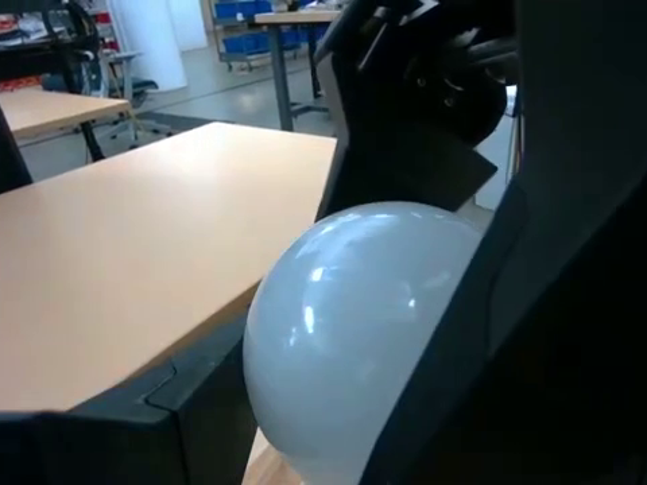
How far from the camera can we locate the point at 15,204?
860 mm

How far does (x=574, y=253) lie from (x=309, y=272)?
0.044m

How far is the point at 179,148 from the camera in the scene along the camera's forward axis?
3.410 feet

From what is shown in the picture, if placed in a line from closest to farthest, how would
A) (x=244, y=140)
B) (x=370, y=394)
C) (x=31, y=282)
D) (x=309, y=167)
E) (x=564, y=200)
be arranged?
(x=564, y=200) < (x=370, y=394) < (x=31, y=282) < (x=309, y=167) < (x=244, y=140)

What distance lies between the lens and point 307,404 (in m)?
0.064

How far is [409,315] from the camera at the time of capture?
0.064 meters

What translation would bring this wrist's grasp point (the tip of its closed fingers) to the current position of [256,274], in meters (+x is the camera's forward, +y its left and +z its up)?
(0.467, 0.103, -0.022)

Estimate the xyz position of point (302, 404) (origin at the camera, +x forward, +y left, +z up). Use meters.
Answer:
(0.064, 0.003, -0.024)

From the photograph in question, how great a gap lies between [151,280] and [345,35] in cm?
53.1

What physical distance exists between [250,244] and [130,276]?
0.165 metres

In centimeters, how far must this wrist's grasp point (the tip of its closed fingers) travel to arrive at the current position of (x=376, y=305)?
4.6

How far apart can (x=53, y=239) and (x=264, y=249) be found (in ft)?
1.191

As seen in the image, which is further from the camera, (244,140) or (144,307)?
(244,140)

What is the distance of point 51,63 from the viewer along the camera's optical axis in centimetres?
232.4

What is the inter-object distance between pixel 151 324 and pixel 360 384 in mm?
501

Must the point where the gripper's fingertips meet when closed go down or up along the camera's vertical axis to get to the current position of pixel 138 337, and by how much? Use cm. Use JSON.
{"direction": "down", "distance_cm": 8.6}

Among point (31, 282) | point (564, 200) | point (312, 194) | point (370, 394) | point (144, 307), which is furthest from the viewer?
point (312, 194)

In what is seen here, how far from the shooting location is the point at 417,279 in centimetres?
6.6

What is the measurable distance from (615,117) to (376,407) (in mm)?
46

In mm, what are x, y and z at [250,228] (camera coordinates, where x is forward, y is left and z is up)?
(681, 112, 21)

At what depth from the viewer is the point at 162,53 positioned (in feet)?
14.028

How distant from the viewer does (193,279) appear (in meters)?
0.579

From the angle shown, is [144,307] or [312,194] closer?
[144,307]

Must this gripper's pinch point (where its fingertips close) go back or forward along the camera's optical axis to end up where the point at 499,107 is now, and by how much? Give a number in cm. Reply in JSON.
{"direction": "forward", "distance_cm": 2.5}

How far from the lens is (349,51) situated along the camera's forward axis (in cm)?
12.1

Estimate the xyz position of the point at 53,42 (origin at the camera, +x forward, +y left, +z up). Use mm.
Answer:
(2258, 1356, 1005)

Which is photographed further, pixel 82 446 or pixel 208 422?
pixel 208 422
